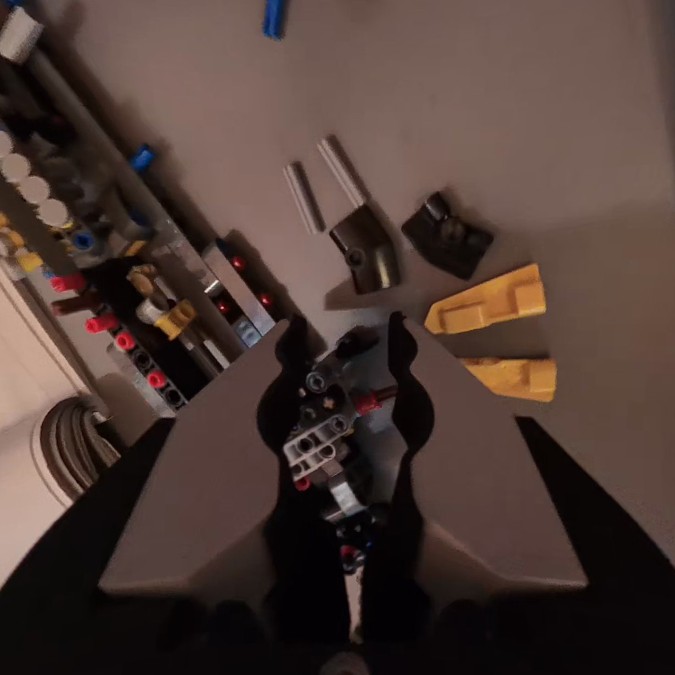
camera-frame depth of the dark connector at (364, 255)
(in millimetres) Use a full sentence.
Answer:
In this image, the depth of the dark connector at (364, 255) is roughly 147 millimetres.
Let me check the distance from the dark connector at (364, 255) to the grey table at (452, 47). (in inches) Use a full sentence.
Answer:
A straight line from the dark connector at (364, 255) to the grey table at (452, 47) would be 2.4 inches long.
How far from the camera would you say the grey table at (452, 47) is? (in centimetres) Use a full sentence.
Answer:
The grey table at (452, 47) is at a depth of 13.1 centimetres.
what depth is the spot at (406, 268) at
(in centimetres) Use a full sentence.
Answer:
The camera sees the spot at (406, 268) at a depth of 15.1 centimetres.
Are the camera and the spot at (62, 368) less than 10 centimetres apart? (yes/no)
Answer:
no
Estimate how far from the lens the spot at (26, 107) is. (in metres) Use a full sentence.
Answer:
The camera sees the spot at (26, 107) at a depth of 0.158 metres.
